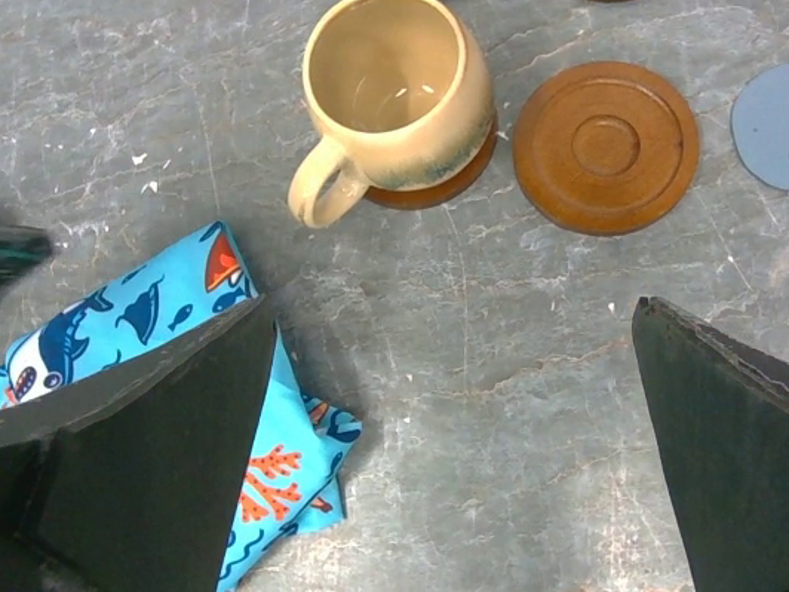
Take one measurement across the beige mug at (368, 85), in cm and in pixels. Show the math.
Real size ≈ 10.3 cm
Edge pixels: (338, 4), (408, 190)
Size in the image = √((408 - 338)² + (190 - 4)²) = 199 px
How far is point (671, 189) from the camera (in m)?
0.368
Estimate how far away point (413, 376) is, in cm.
37.4
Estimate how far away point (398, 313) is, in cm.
38.5
